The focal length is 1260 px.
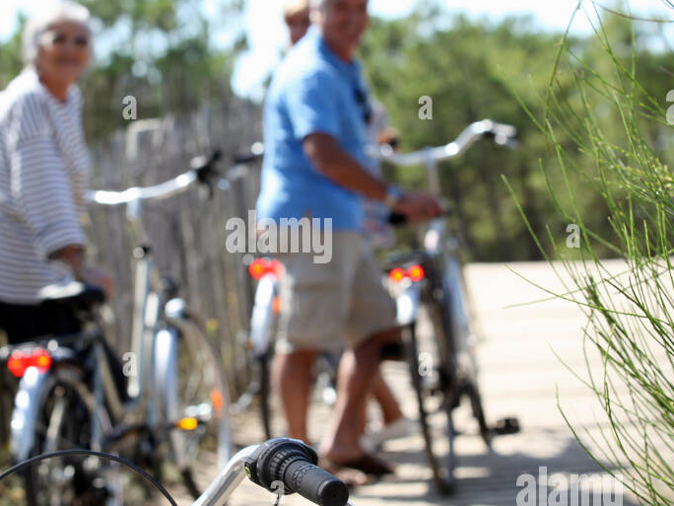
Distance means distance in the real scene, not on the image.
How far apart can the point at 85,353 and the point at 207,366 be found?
44.4 inches

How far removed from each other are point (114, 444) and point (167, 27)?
176 feet

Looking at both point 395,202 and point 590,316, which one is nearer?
point 590,316

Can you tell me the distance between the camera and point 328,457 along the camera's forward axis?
5660mm

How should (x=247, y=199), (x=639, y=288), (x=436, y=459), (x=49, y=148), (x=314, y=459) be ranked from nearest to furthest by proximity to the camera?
(x=314, y=459) → (x=639, y=288) → (x=49, y=148) → (x=436, y=459) → (x=247, y=199)

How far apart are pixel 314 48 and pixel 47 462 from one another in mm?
2167

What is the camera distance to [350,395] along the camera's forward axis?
18.5ft

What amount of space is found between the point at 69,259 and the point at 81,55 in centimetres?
84

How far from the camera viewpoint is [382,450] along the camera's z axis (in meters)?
6.58

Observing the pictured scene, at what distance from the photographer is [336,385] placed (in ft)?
22.8

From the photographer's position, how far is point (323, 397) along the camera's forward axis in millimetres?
7537

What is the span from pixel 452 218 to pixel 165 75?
7.76m

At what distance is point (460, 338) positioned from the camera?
5986 mm

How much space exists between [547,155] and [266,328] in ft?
13.2

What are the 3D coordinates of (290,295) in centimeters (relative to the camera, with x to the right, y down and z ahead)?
(-21, 19, 560)

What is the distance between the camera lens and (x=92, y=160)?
6.26 meters

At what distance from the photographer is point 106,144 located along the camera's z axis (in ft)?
22.8

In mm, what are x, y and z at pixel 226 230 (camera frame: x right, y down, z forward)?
(-746, -152, 8465)

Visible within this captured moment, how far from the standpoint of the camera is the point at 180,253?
24.5ft

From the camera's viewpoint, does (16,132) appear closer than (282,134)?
Yes

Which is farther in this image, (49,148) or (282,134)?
(282,134)

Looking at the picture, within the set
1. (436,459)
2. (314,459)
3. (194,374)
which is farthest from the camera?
(194,374)

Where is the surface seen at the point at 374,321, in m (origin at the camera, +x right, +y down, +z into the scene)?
(0.17, 0.31, 5.73)
